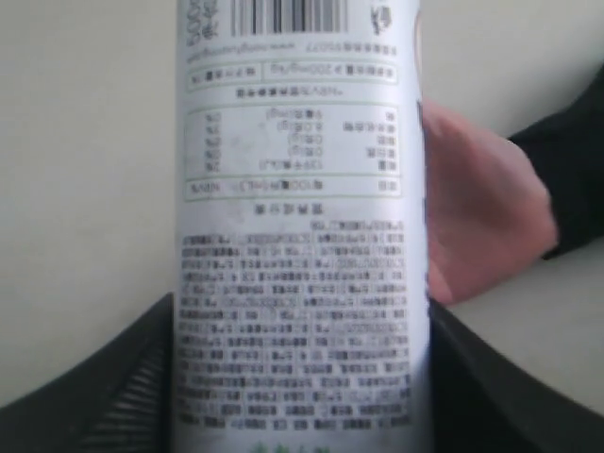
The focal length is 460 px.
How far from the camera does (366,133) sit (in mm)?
86

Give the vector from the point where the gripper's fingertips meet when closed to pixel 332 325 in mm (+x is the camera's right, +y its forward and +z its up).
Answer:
(4, -40, 11)

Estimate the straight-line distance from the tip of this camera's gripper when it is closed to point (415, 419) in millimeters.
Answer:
40

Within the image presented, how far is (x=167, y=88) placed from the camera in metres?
0.357

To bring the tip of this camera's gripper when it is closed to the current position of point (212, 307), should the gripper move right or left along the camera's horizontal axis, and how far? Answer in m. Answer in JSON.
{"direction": "left", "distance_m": 0.017}

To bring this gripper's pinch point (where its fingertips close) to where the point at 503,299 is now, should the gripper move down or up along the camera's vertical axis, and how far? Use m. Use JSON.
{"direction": "down", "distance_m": 0.034}

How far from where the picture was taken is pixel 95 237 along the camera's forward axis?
1.081ft

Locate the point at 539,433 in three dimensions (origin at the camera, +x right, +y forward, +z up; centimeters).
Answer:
(3.2, 6.4, -3.1)

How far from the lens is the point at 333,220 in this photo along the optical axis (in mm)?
83

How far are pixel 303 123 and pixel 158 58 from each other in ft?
1.032

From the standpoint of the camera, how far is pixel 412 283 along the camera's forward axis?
8.7cm

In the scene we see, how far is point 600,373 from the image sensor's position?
31.7 centimetres

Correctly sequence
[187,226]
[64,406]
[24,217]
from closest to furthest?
1. [64,406]
2. [187,226]
3. [24,217]

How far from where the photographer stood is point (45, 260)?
0.325 metres

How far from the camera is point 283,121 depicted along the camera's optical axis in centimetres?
8.5

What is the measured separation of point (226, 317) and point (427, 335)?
43 mm

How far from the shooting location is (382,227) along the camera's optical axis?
8.5cm

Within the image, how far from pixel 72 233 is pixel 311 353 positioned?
0.299m

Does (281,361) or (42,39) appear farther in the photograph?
(42,39)

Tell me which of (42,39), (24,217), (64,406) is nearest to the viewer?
(64,406)

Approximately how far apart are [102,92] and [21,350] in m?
0.191

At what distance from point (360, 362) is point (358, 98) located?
0.048m

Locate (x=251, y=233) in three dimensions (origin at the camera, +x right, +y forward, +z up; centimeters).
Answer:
(-0.9, 8.3, -0.5)

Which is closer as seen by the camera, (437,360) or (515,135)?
(437,360)

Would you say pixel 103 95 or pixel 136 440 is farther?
pixel 103 95

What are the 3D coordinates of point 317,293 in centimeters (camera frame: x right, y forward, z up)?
(0.3, 8.1, -1.5)

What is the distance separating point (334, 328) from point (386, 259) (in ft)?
0.051
